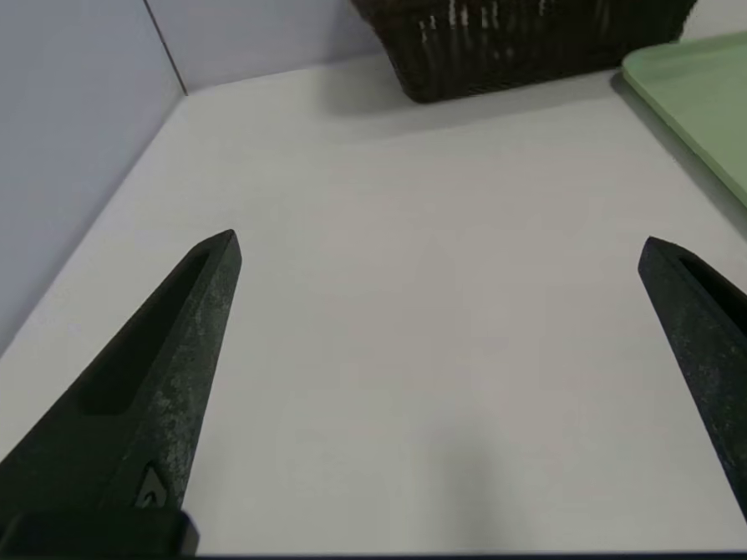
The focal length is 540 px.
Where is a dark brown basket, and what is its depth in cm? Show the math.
Pixel: (481, 32)
Edges: (376, 32), (680, 32)
Size in pixels = 680 − 376 = 304 px
Physical size ≈ 24.5 cm
Depth = focal length × physical size ÷ size in pixels = 540 × 24.5 ÷ 304 = 43.5 cm
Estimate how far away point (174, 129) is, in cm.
53.4
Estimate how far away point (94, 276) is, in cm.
35.5
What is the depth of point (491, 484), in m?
0.20
